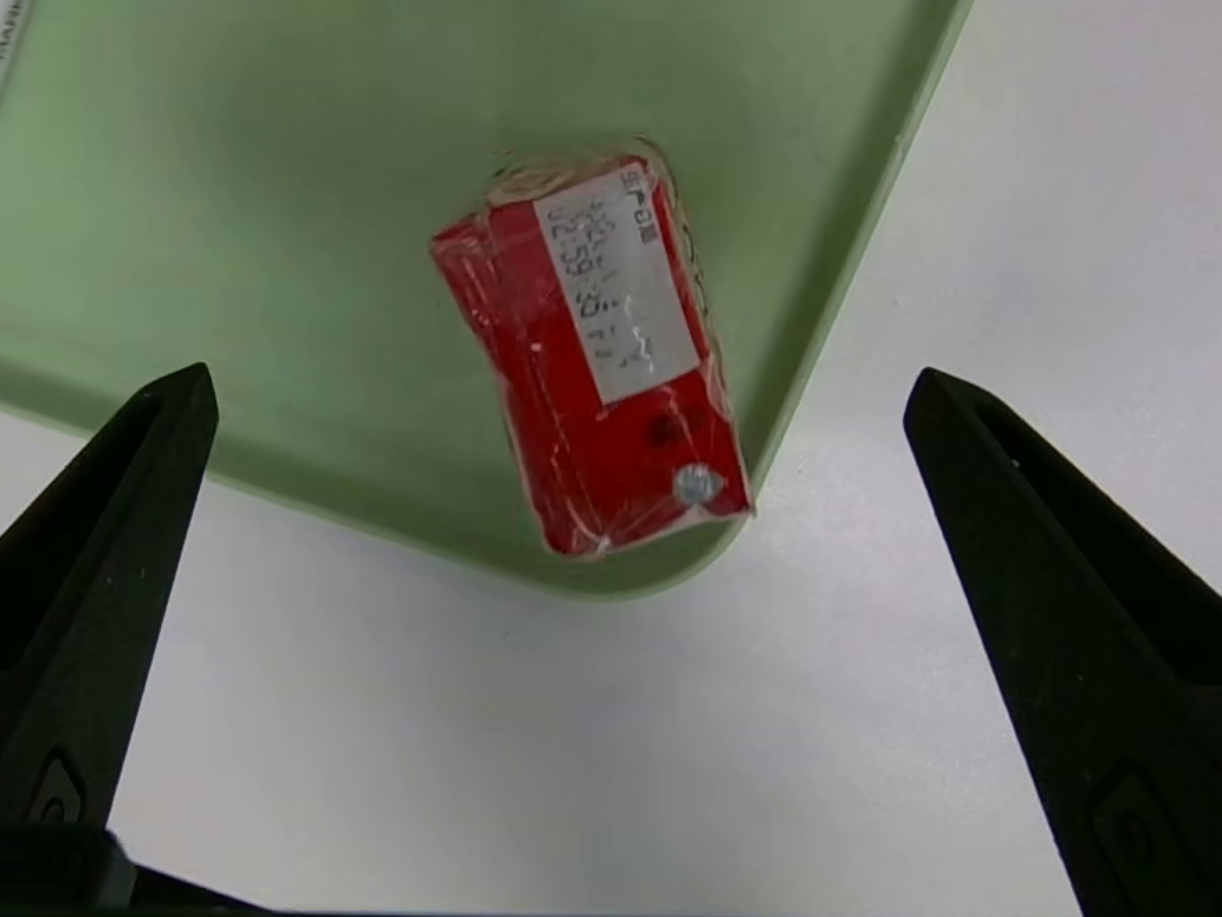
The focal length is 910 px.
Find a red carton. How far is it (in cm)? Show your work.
Position in the image: (567, 256)
Opposite edges: (498, 377), (705, 321)
Apparent span = √((705 - 498)² + (377 - 321)²) = 214 px
True span ≈ 2.6 cm
Depth = focal length · true span / apparent span = 910 · 2.6 / 214 = 11.1 cm
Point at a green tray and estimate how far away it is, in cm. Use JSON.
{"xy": [278, 86], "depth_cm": 19.2}
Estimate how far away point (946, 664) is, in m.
0.211
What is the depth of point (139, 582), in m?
0.099
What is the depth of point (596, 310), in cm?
10.6
